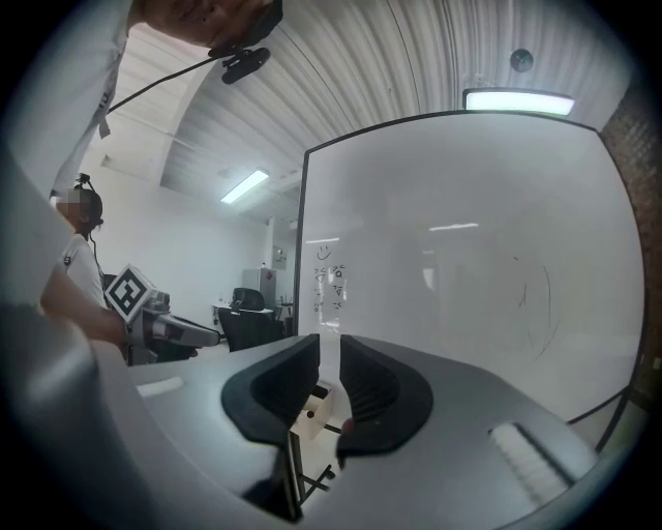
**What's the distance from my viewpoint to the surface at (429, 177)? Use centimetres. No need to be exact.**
31

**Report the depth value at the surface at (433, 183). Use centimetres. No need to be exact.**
30

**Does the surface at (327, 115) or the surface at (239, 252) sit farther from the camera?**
surface at (239, 252)

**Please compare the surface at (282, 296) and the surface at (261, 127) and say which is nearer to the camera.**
surface at (261, 127)

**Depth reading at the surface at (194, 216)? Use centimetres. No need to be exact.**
224

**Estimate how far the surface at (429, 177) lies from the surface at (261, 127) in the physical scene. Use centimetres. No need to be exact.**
190

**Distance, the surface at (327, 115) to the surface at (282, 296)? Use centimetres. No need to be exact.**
353

